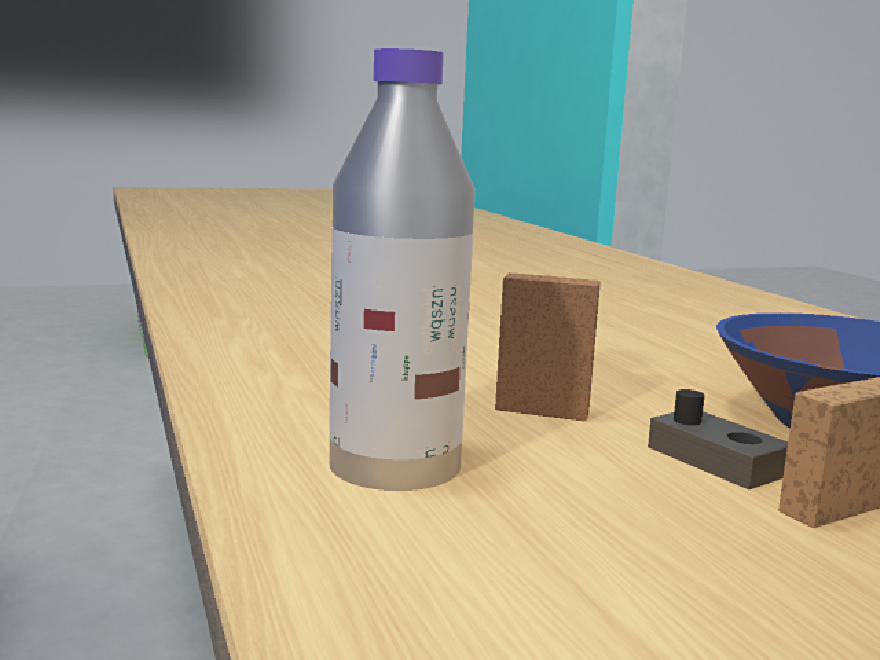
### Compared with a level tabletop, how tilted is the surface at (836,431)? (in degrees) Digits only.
89

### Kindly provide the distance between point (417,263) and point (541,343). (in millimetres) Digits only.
142

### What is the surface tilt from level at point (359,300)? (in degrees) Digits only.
90

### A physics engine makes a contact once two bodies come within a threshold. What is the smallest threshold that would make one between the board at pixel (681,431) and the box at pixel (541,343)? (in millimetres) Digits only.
44

